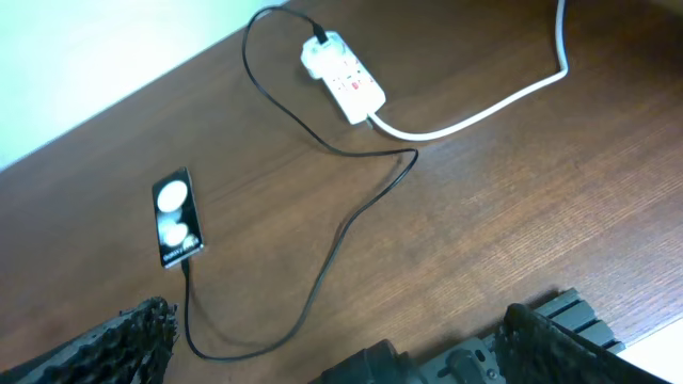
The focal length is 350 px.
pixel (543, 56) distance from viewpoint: 489 mm.
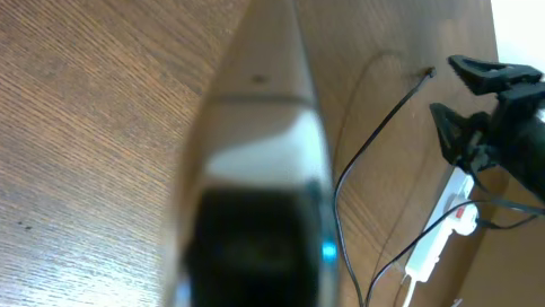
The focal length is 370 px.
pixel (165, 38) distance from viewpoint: 224 mm.
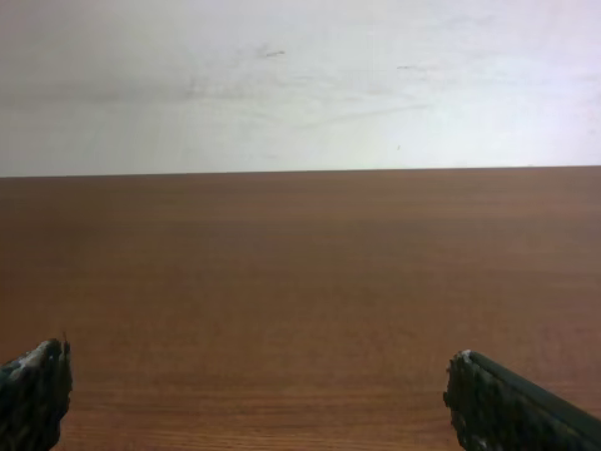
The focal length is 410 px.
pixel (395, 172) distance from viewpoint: 618 mm.
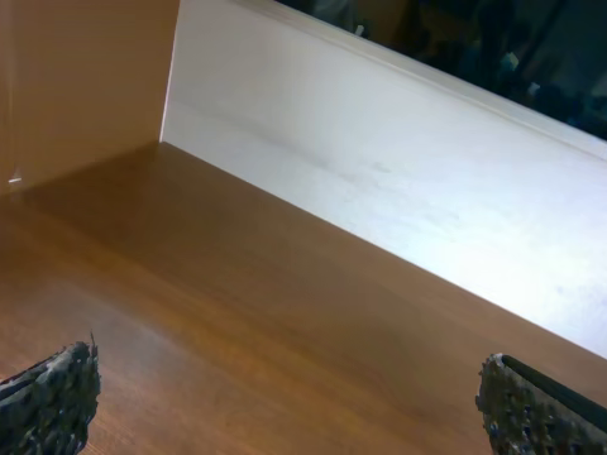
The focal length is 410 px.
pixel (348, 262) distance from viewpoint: 854 mm.
